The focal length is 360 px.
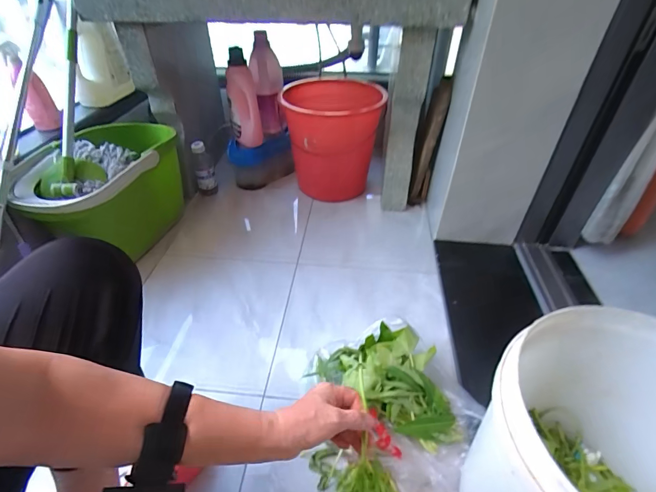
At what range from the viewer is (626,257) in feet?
3.35

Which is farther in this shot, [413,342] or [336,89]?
[336,89]

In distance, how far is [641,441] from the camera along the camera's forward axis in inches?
21.14

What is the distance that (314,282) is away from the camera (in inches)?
38.36

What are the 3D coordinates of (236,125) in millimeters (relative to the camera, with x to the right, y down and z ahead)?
(-316, -417, 1257)

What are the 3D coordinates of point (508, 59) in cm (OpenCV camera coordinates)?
(39.7, -41.1, 80.1)

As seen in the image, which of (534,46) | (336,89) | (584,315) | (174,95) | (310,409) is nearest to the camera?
(310,409)

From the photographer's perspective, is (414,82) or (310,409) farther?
(414,82)

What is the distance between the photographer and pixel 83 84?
3.992 ft

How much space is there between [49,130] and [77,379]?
1093mm

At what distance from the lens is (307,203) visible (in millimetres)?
1327

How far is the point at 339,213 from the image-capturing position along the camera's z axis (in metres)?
1.25

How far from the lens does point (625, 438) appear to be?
1.811ft

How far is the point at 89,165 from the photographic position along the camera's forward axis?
0.93m

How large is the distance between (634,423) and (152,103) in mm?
1423

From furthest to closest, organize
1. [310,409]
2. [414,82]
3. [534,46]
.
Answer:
[414,82] → [534,46] → [310,409]

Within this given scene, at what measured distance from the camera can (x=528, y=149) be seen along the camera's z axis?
0.93 meters

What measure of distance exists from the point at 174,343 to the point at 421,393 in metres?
0.55

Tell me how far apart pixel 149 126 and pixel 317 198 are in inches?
23.39

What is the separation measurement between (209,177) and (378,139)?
0.64 meters

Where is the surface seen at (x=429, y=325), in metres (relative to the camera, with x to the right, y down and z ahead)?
(0.242, 0.188, 0.865)

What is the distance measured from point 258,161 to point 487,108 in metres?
0.77

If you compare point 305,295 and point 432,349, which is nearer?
point 432,349
